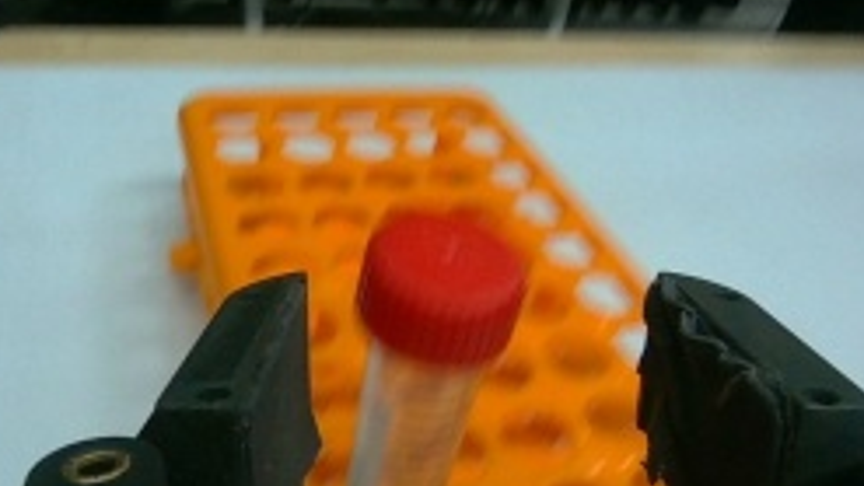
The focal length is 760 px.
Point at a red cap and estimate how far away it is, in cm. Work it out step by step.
Location: (442, 281)
Edge pixels: (365, 272), (519, 306)
Apparent size = sqrt((519 - 365)^2 + (306 - 272)^2) = 158 px
Real size ≈ 1.9 cm
Depth = focal length * real size / apparent size = 760 * 1.9 / 158 = 9.1 cm
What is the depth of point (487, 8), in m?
2.29
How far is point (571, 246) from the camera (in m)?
0.25
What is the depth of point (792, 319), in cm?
30.9
